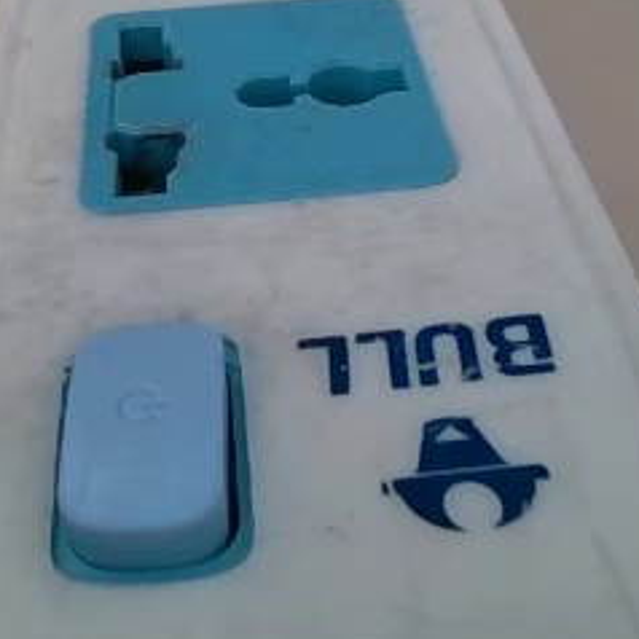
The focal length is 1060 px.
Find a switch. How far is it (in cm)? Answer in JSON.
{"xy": [146, 430], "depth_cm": 6.8}
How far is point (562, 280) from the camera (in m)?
0.079
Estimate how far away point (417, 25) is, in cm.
10.9
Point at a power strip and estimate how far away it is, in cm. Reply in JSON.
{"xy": [315, 457], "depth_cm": 7.0}
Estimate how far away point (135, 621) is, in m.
0.063
